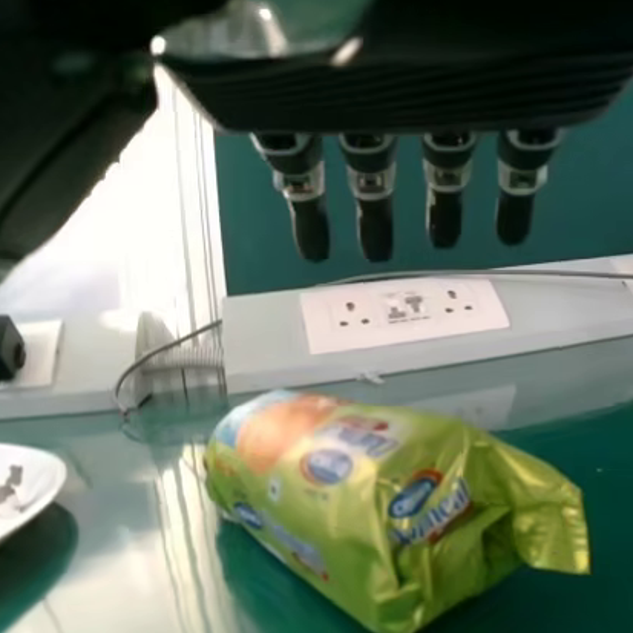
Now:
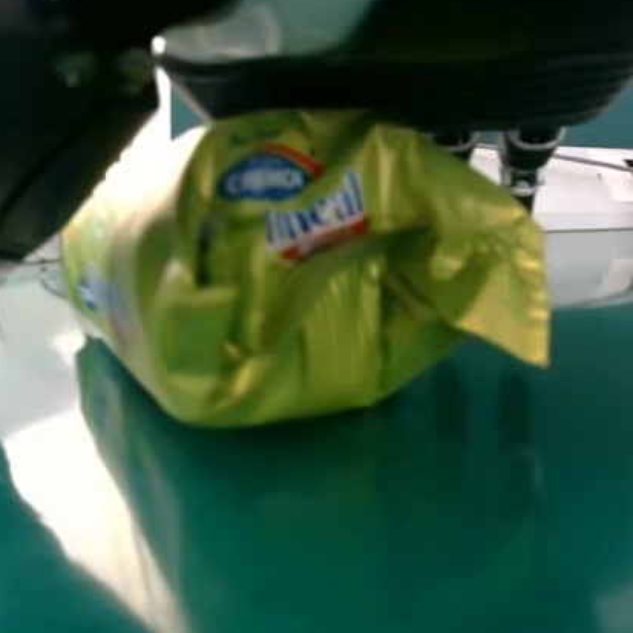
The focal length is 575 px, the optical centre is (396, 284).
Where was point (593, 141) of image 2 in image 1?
[615, 249]
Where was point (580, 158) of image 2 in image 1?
[606, 273]
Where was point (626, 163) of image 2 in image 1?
out of view
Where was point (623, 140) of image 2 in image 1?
out of view
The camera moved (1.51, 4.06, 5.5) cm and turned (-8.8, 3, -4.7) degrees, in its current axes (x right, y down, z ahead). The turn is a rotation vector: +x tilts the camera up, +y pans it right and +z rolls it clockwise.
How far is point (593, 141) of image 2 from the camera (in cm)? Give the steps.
In image 1: (615, 249)
Lens distortion: too large to triangulate
Depth by eye ~ 69.0 cm
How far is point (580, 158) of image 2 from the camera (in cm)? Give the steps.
In image 1: (606, 273)
Lens distortion: too large to triangulate
Depth by eye ~ 64.3 cm
